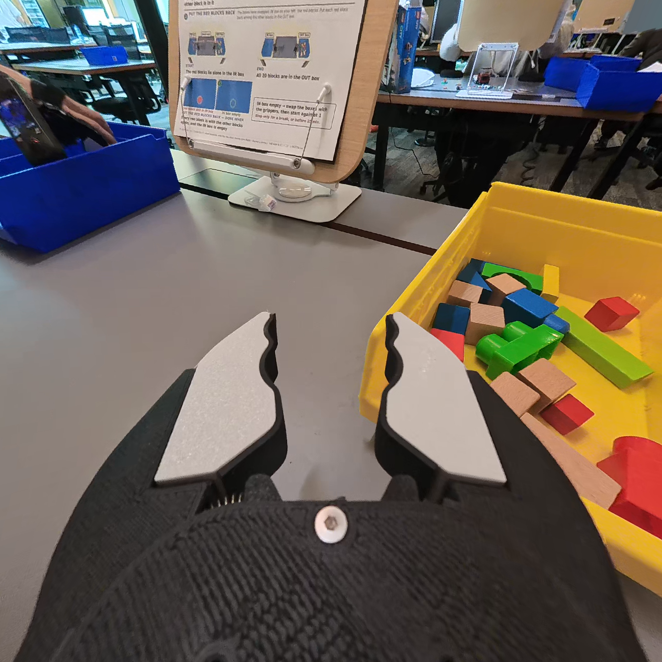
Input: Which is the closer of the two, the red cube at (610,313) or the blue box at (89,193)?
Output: The red cube
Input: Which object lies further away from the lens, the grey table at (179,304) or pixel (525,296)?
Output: The grey table at (179,304)
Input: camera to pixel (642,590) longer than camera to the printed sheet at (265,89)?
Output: No
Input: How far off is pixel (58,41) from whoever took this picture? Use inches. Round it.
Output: 125 in
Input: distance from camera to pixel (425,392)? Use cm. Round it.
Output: 8 cm
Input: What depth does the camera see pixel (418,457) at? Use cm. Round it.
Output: 7 cm
